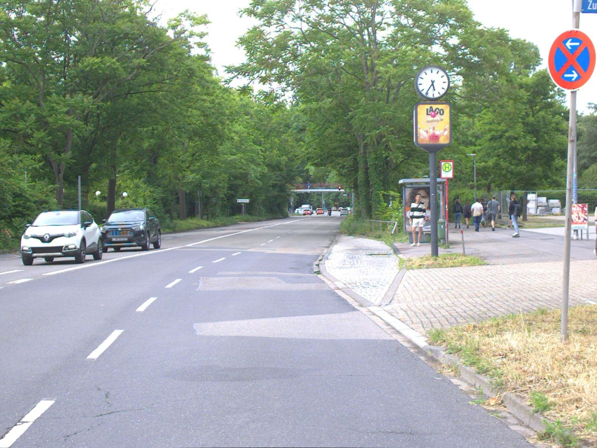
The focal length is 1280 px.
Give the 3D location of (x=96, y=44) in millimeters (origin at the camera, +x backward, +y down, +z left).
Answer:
(-66291, -9238, 10493)

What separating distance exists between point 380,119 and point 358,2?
32.6ft

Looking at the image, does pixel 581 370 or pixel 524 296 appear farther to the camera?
pixel 524 296

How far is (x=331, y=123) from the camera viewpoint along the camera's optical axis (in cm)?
7244

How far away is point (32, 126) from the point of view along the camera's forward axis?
62.1 meters

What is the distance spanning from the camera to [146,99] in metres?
74.7

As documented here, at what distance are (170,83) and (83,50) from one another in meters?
9.02

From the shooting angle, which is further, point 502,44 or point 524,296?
point 502,44

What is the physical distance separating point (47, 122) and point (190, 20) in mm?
13538

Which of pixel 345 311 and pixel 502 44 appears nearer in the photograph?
pixel 345 311

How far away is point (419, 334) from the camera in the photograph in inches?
638

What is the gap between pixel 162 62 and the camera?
65.8m

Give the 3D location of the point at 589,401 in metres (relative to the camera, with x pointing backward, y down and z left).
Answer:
(-9.30, 1.27, -2.10)

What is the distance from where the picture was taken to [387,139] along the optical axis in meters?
68.0

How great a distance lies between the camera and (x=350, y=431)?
9037 mm

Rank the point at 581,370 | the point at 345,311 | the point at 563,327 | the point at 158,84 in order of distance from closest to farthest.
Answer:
the point at 581,370, the point at 563,327, the point at 345,311, the point at 158,84

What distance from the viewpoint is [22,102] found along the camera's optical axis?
63.3 m

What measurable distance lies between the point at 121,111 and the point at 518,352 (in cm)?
5821

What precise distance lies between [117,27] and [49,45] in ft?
11.5

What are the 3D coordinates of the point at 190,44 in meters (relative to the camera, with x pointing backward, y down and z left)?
(-65.26, -9.09, 5.53)

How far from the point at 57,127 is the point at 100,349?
51771mm

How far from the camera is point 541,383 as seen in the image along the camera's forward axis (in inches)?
410

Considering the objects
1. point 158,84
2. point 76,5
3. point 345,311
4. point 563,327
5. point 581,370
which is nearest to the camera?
point 581,370
